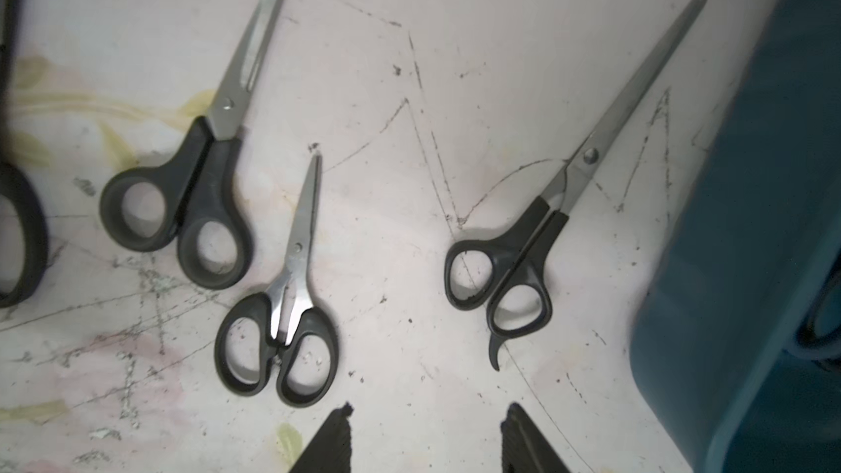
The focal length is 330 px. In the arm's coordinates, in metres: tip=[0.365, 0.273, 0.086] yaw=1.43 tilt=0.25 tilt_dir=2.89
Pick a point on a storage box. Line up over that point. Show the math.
Storage box: pixel (774, 203)
Going straight down, the gripper lands at: (421, 314)
Gap right in the picture ≈ 0.108 m
Gap up in the picture ≈ 0.058 m
Picture right, in the arm's axes = (cos(yaw), sin(yaw)) = (cos(1.43), sin(1.43)) = (0.140, 0.990)
Picture up, in the arm's axes = (-sin(yaw), cos(yaw)) = (-0.990, 0.140)
Move = gap right × picture right + gap up × picture up = 0.108 × (0.140, 0.990) + 0.058 × (-0.990, 0.140) = (-0.042, 0.115) m
Goal = tip + move = (0.365, 0.273) + (-0.042, 0.115) = (0.323, 0.388) m
Distance to move = √((-0.042)² + 0.115²) = 0.122 m
Lined up before the move (within 0.02 m)? 0.122 ≥ 0.02, so no
